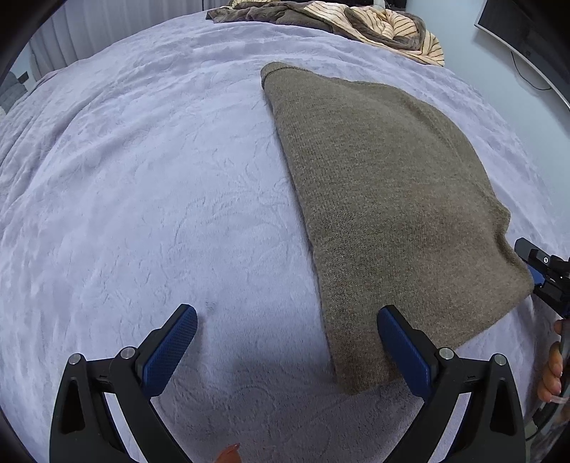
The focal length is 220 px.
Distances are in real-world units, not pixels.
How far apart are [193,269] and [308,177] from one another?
0.092m

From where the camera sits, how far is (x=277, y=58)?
235mm

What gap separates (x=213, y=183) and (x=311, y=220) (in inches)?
3.35

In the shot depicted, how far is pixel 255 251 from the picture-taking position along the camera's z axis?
134mm

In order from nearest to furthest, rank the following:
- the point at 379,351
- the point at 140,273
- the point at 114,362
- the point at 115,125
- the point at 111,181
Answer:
the point at 114,362
the point at 379,351
the point at 140,273
the point at 111,181
the point at 115,125

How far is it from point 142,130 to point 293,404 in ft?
0.945

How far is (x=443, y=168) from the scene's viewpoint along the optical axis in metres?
0.135

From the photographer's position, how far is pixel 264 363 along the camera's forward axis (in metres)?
0.105

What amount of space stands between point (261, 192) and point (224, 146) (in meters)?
0.064

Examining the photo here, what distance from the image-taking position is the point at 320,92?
0.151m

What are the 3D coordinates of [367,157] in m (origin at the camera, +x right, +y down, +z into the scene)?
(0.052, -0.055, 0.127)

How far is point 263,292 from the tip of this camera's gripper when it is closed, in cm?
1.7

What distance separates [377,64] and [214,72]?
0.272m

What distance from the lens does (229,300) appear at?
120mm

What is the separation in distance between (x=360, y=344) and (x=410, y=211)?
0.260 ft

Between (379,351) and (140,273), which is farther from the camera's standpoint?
(140,273)

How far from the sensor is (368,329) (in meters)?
0.100

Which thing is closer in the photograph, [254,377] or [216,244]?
[254,377]

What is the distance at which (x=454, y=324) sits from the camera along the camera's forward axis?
98mm

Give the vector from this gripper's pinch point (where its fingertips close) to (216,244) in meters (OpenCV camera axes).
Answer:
(-0.045, -0.034, 0.006)

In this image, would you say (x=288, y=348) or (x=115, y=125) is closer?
(x=288, y=348)

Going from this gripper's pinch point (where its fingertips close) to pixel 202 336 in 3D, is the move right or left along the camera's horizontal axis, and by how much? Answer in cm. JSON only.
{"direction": "left", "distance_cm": 4.7}

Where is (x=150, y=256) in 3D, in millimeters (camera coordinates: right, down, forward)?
(-95, 9, 133)

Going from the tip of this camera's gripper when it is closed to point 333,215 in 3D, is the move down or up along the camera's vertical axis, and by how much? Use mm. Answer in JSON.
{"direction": "up", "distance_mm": 50}

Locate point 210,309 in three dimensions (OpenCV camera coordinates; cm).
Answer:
(-4.4, 3.8, 11.7)

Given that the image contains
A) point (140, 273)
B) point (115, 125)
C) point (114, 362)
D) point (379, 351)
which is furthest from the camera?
point (115, 125)

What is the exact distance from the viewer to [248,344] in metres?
0.109
